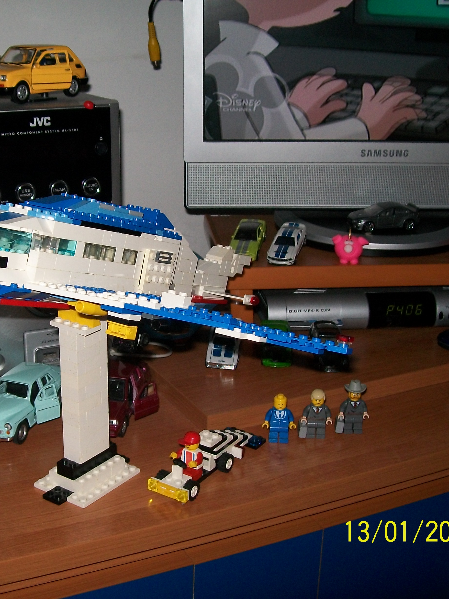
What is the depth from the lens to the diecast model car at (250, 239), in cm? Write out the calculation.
Edges: (255, 219), (242, 254)
Physical size across the line of sight ≈ 4.1 cm
Size in pixels = sqrt((255 - 242)^2 + (254 - 219)^2) = 37 px
Focal length ≈ 830 px
Depth = focal length * physical size / size in pixels = 830 * 4.1 / 37 = 92.0 cm
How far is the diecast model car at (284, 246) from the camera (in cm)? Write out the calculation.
Edges: (297, 222), (277, 264)
Physical size across the line of sight ≈ 4.9 cm
Size in pixels = sqrt((297 - 277)^2 + (264 - 222)^2) = 47 px
Depth = focal length * physical size / size in pixels = 830 * 4.9 / 47 = 86.5 cm
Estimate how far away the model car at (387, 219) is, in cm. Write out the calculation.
Edges: (346, 218), (418, 215)
Physical size across the line of sight ≈ 8.2 cm
Size in pixels = sqrt((418 - 346)^2 + (218 - 215)^2) = 72 px
Depth = focal length * physical size / size in pixels = 830 * 8.2 / 72 = 94.5 cm
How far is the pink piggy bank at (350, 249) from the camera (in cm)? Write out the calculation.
Edges: (332, 242), (368, 242)
Physical size across the line of sight ≈ 3.7 cm
Size in pixels = 368 - 332 = 36 px
Depth = focal length * physical size / size in pixels = 830 * 3.7 / 36 = 85.3 cm
